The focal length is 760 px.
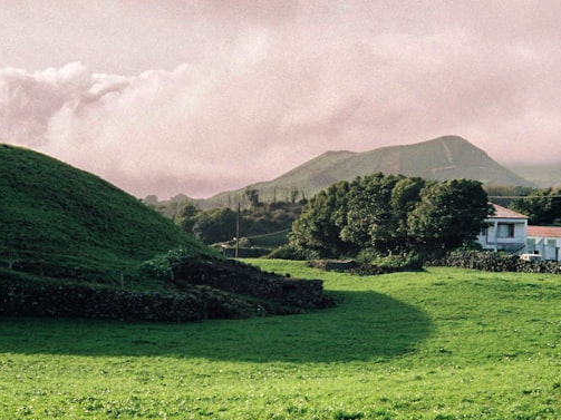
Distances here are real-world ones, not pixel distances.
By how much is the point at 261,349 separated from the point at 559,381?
54.6 feet

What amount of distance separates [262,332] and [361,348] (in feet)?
23.7

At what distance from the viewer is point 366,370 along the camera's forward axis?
1243 inches

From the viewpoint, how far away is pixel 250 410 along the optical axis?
21.6m

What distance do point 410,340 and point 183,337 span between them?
12001 millimetres

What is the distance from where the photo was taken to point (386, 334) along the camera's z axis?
133ft

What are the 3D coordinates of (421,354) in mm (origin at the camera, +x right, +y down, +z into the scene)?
(6422, 6637, 35070)

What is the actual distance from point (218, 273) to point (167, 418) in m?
36.8

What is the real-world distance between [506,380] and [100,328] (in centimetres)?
2559

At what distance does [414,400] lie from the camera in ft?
73.5

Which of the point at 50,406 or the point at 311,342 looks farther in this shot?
the point at 311,342

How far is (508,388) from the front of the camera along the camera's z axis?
23095 mm

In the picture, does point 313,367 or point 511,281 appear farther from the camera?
point 511,281

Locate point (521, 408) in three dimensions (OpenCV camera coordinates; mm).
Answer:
(6550, 5402, 20919)

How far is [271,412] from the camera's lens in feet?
69.8

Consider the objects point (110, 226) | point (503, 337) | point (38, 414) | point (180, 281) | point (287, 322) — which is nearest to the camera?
point (38, 414)

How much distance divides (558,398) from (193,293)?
32706mm

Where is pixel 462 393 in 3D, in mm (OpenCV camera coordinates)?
(5389, 5461, 22780)

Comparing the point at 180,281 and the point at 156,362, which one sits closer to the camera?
the point at 156,362

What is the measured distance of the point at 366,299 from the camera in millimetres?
56449

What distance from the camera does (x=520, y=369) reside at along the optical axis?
2763 centimetres

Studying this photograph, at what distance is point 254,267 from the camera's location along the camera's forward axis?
61.6 meters

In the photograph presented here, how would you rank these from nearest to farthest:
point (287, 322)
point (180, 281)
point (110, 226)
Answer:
point (287, 322) → point (180, 281) → point (110, 226)
